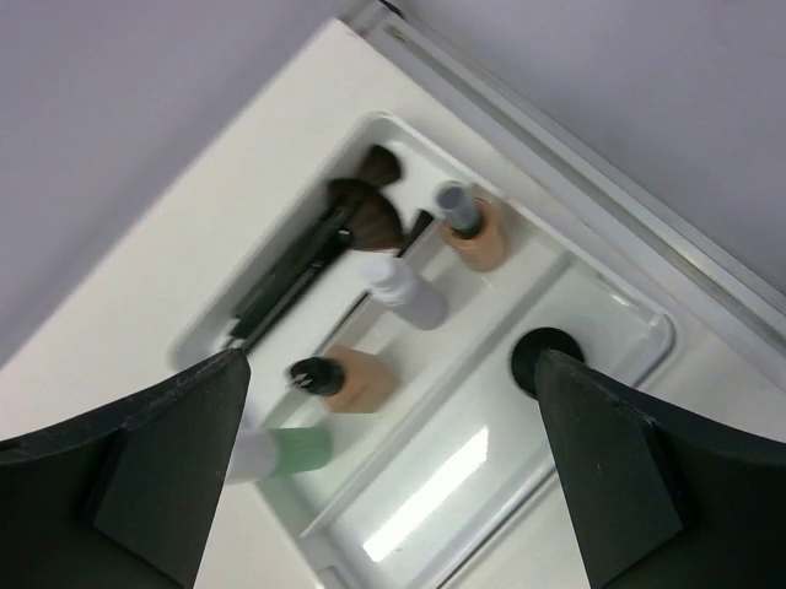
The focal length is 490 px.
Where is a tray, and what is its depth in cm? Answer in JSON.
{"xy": [590, 301], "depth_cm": 31.8}
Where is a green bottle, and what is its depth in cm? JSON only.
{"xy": [296, 448], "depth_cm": 31.4}
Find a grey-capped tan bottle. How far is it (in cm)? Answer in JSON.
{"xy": [478, 239], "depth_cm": 30.0}
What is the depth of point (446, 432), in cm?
33.3
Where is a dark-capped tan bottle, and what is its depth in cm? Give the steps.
Position in the image: (350, 379)
Endpoints: (327, 402), (359, 353)
Size in the image = √((359 - 327)² + (402 - 353)²) = 59 px
Real size ≈ 3.8 cm
Distance from the camera = focal length · real size / size in the image = 490 · 3.8 / 59 = 31.6 cm
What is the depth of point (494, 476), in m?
0.315
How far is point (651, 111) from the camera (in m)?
0.283
